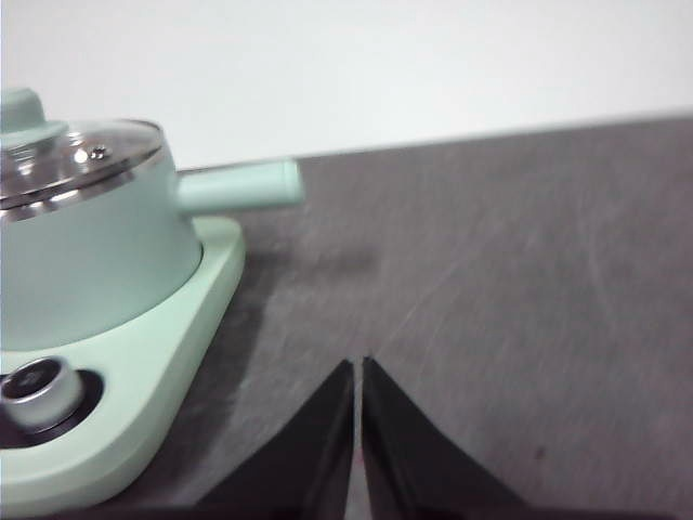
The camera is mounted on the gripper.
left or right for the steamer at (93, 261)

left

Along the approach direction, how far must the gripper still advance to reach the steamer at (93, 261), in cm? Round it.

15 cm

